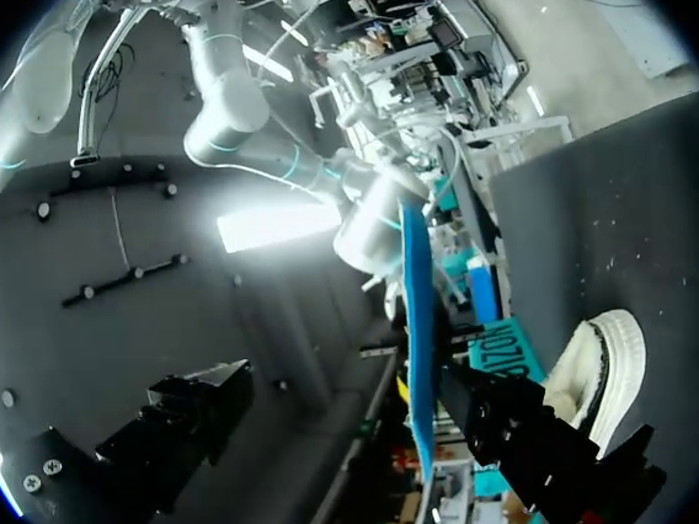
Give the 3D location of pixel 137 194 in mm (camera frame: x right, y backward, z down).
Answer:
(-2031, -1826, -686)

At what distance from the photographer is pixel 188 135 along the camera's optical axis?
1.319 feet

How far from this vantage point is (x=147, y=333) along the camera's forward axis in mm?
1798

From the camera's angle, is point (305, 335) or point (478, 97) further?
point (305, 335)

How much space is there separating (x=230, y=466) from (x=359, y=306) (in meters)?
3.95

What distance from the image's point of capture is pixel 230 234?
1.96 m

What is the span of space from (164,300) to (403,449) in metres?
3.06

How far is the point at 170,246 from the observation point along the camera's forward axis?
216.6cm

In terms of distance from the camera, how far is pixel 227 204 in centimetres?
289.4

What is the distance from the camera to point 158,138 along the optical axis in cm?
161.2

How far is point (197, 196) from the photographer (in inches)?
98.59

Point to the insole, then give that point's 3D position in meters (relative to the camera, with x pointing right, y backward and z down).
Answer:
(415,343), at (0.032, -0.118, 0.039)

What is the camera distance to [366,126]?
1.29 metres

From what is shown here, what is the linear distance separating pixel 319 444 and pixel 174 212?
3458 mm

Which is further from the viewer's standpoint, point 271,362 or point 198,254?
point 271,362

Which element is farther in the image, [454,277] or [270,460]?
[270,460]

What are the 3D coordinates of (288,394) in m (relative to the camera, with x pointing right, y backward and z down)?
(-0.871, -3.313, 1.885)

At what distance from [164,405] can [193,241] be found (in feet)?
9.44

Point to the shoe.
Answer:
(595, 361)
